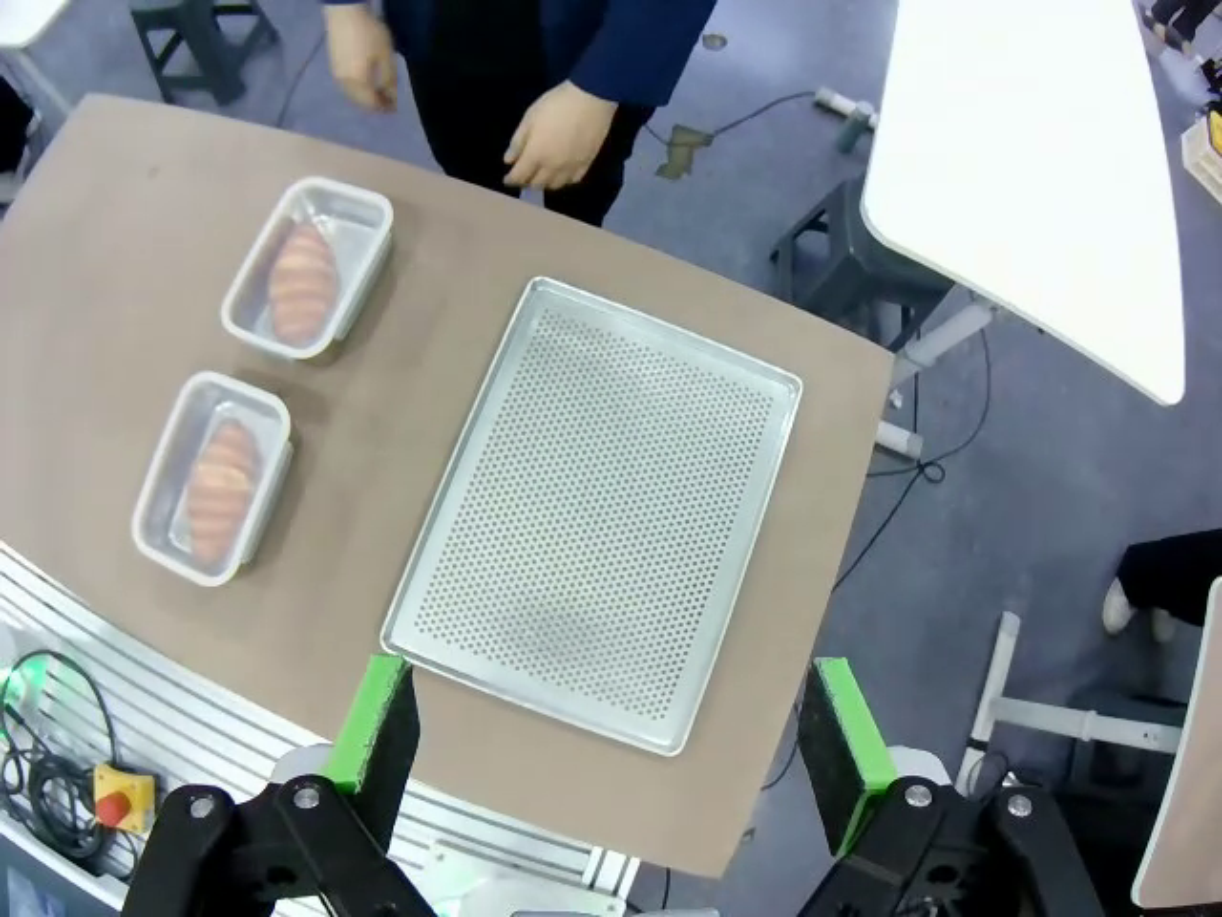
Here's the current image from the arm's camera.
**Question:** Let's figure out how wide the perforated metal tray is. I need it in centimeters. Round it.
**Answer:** 31 cm

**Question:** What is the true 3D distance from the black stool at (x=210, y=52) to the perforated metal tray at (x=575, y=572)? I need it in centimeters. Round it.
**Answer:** 186 cm

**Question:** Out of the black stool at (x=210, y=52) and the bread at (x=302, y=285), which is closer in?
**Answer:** The bread

